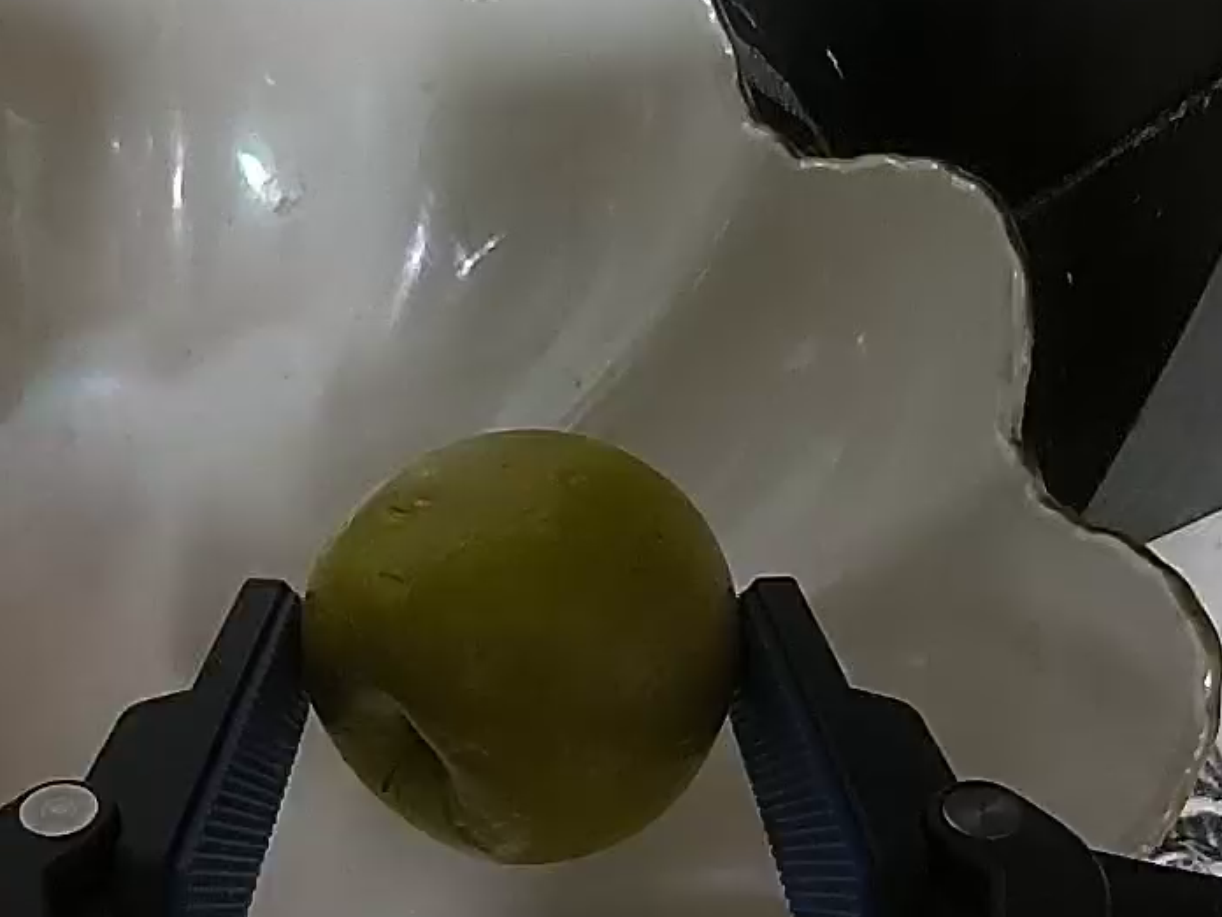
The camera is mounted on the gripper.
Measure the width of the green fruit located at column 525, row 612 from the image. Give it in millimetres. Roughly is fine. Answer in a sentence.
Width-wise, the green fruit located at column 525, row 612 comes in at 45 mm.
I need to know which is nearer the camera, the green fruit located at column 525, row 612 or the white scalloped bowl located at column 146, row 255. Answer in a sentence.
Weighing the green fruit located at column 525, row 612 against the white scalloped bowl located at column 146, row 255 for camera distance, the nearer is the green fruit.
